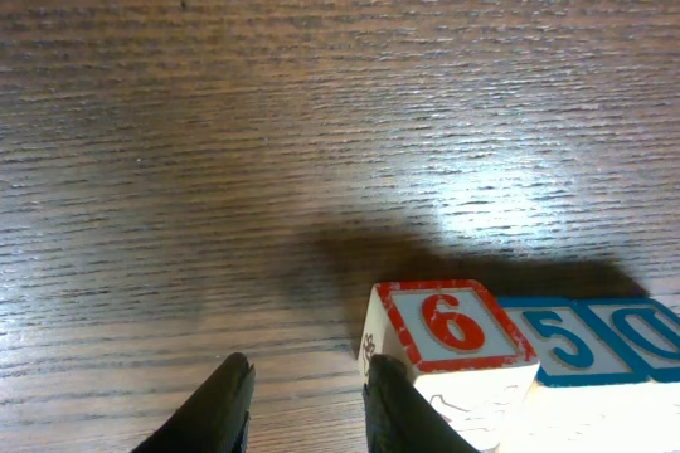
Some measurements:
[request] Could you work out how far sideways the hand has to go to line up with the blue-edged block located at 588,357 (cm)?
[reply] Right: 6.8cm.
